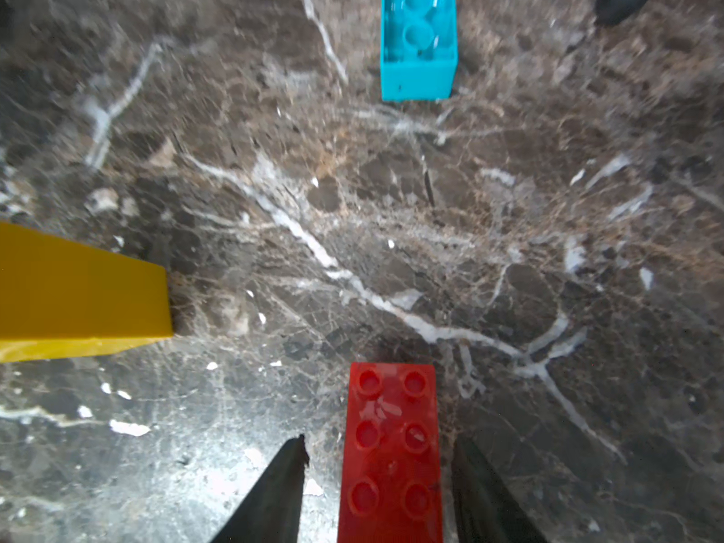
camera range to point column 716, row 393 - 11.7 centimeters
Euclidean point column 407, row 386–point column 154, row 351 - 11.7 centimeters
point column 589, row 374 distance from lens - 12.3 centimeters
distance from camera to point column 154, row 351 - 14.2 centimeters
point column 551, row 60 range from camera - 14.7 centimeters
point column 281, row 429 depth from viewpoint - 13.1 centimeters
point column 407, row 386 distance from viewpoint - 10.6 centimeters
